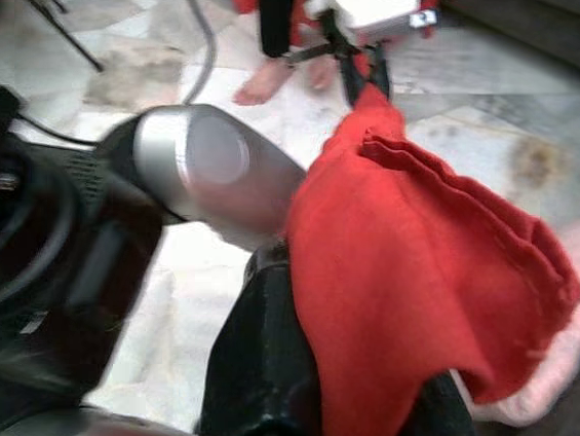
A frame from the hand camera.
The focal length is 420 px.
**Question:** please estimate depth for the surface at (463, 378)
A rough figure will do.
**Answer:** 6 cm from the camera.

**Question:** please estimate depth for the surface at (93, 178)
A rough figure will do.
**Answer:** 22 cm from the camera.

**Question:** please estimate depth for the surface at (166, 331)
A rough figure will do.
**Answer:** 88 cm from the camera.

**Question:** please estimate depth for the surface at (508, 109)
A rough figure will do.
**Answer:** 108 cm from the camera.

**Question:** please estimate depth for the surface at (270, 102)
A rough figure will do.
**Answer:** 117 cm from the camera.

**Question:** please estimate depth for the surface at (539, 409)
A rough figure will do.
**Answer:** 49 cm from the camera.

